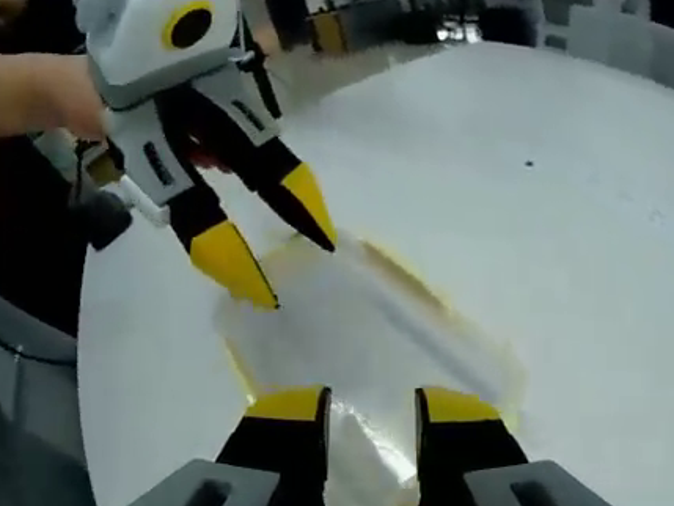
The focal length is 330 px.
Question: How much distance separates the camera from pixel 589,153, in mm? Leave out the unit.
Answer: 316

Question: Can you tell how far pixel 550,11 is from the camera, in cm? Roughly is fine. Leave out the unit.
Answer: 140

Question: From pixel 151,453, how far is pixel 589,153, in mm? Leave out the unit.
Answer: 569

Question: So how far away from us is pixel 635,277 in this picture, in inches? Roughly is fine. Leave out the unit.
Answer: 8

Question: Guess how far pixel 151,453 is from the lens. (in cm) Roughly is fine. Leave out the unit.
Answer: 21

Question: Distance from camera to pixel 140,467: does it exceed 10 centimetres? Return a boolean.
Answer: True

